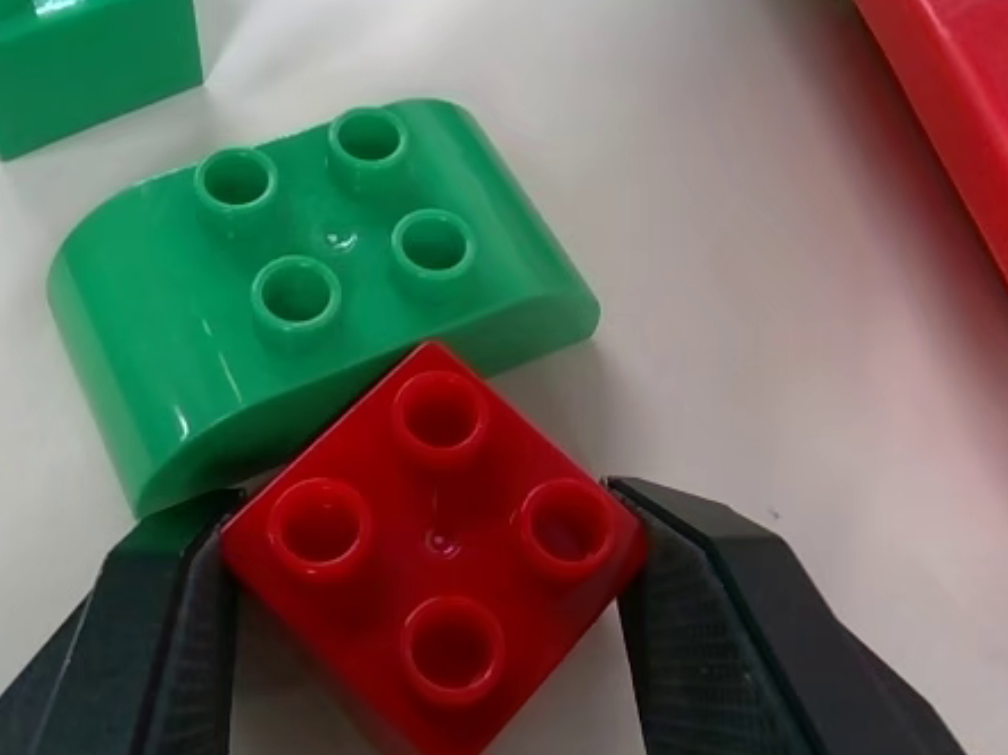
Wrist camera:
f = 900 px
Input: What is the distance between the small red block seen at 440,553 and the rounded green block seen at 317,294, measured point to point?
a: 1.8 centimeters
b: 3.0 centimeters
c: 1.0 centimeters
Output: b
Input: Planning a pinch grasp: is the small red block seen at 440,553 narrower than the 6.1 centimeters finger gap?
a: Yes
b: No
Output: a
